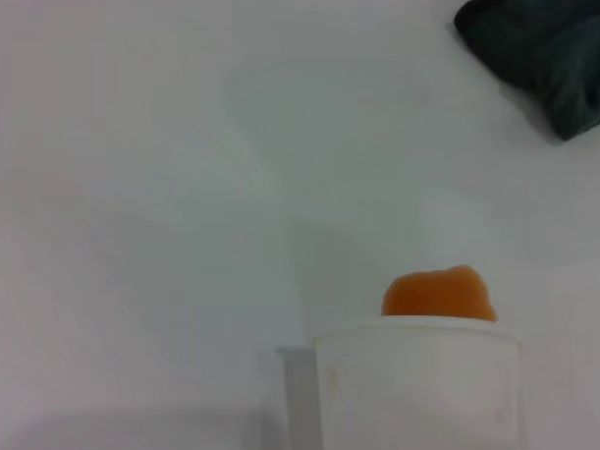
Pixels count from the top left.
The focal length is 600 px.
Operator: Could you estimate how far the blot near (438, 294) is from the camera (metres)?
Robot: Approx. 0.26 metres.
Operator: Can you measure the blot near (438, 294) to the point at (133, 238) (metres)?
Robot: Approx. 0.14 metres.
Operator: need distance the point at (220, 188) to the rag near (545, 50)
(Unit: metres)
Robot: Approx. 0.17 metres.
Operator: Can you tell if the point at (479, 199) is more than 0.5 metres away from the camera?
Robot: No.
Operator: What is the depth value of the rag near (545, 50) (metres)?
Robot: Approx. 0.30 metres.
Operator: how far the point at (270, 15) from the point at (479, 199)
(Unit: metres)
Robot: Approx. 0.15 metres.
Operator: Need depth of the point at (133, 238) from the camera. (Unit: metres)
Robot: Approx. 0.27 metres.
